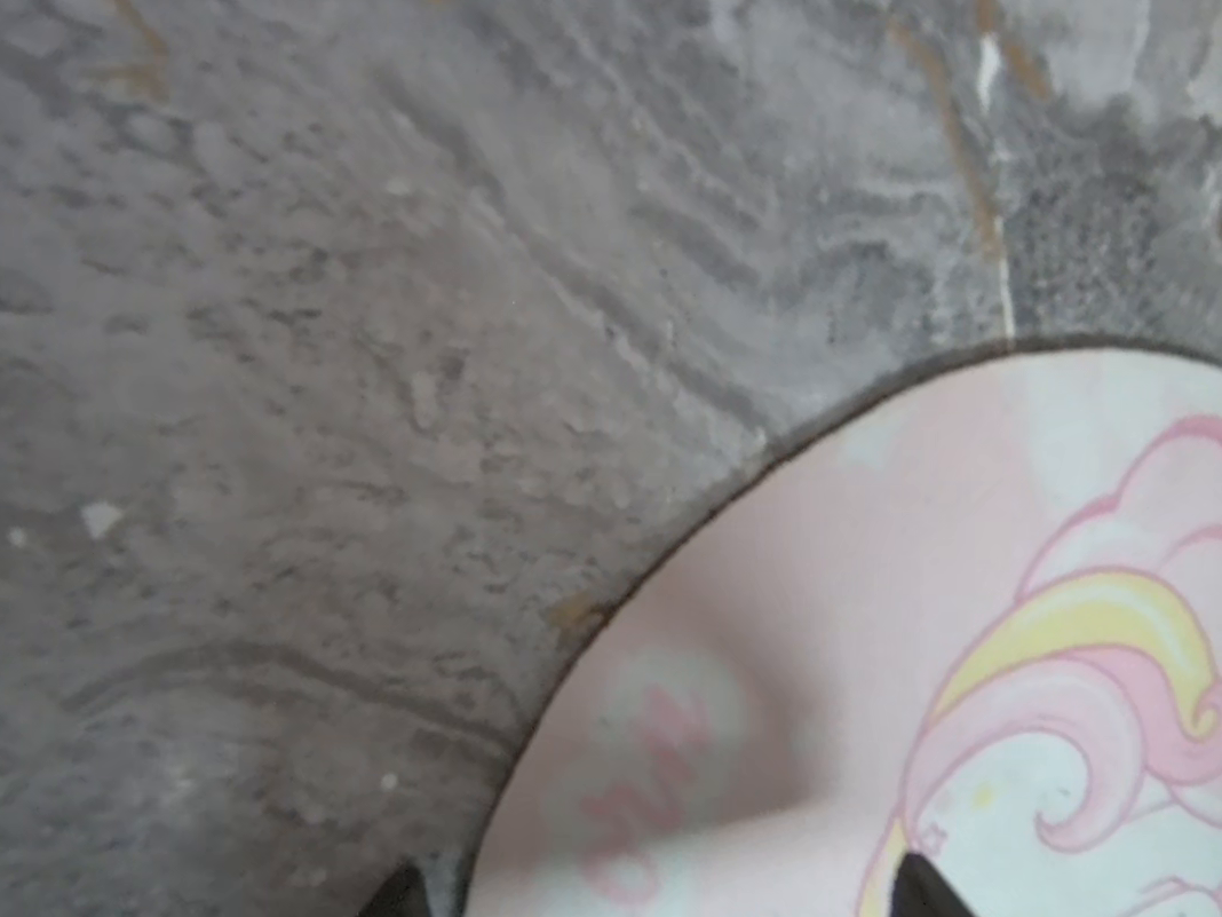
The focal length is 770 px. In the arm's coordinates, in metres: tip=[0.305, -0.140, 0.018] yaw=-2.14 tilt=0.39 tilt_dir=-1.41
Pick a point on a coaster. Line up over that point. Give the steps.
Coaster: at (1037, 642)
Where the gripper would land: (650, 850)
Error right in the image ≈ 0.059 m
Error up in the image ≈ 0.020 m
Image right, in the arm's axes = (cos(yaw), sin(yaw)) = (cos(-2.14), sin(-2.14)) = (-0.539, -0.842)
Image up, in the arm's axes = (-sin(yaw), cos(yaw)) = (0.842, -0.539)
Move = error right × image right + error up × image up = 0.059 × (-0.539, -0.842) + 0.020 × (0.842, -0.539) = (-0.015, -0.060) m
Goal = tip + move = (0.305, -0.140) + (-0.015, -0.060) = (0.290, -0.200) m
Length of the move = √((-0.015)² + (-0.060)²) = 0.062 m
Lined up to begin with (within 0.02 m)? 0.062 ≥ 0.02, so no
